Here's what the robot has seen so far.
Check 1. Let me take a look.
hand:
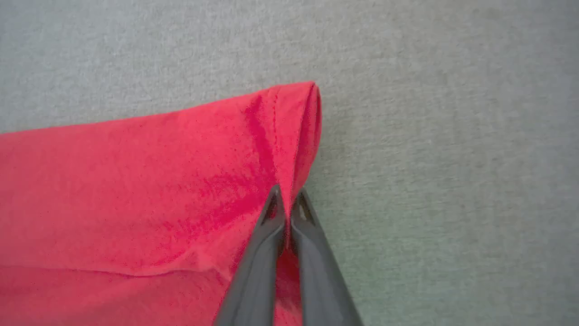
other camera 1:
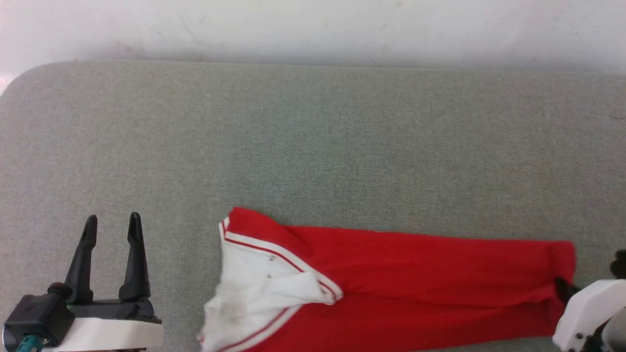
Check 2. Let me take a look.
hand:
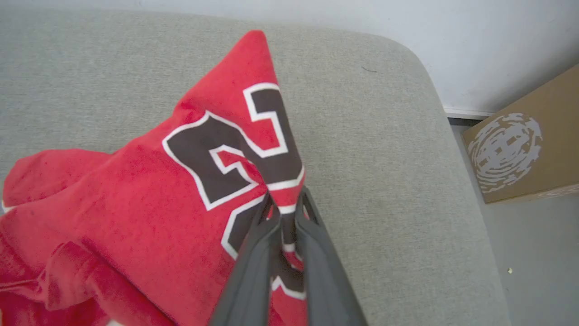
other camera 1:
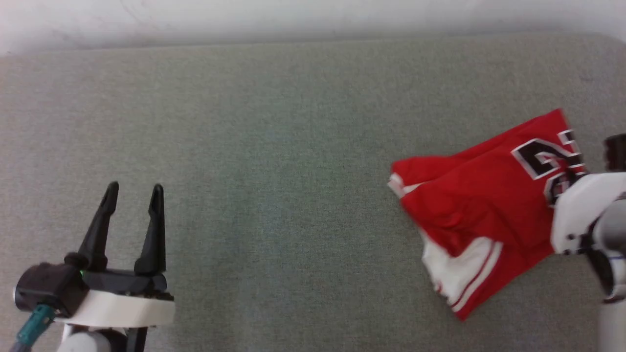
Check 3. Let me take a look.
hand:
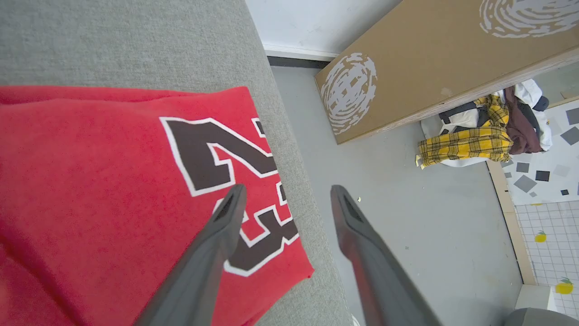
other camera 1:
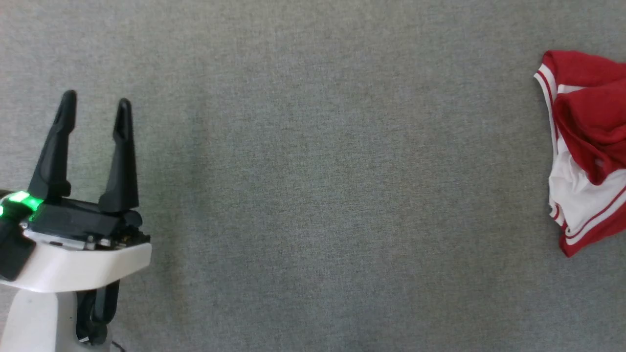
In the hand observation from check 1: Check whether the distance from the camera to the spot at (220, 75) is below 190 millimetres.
yep
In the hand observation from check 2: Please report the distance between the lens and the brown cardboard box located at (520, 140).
roughly 545 millimetres
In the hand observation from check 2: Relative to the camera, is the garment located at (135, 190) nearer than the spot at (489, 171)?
yep
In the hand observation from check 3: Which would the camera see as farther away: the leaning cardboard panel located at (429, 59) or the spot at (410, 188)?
the spot at (410, 188)
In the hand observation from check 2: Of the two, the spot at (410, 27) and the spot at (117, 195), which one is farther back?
the spot at (410, 27)
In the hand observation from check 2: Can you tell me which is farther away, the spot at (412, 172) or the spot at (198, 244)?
the spot at (412, 172)
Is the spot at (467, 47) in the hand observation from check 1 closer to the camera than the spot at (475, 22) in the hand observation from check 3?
yep
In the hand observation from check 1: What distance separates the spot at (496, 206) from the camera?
roughly 110 millimetres
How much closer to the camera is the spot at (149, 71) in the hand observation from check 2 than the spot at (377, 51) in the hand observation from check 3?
329 millimetres
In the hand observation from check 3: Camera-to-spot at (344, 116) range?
roughly 662 millimetres
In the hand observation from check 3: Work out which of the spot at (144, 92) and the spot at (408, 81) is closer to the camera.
the spot at (144, 92)
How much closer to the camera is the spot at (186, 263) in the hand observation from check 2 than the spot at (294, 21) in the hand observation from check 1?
24 millimetres
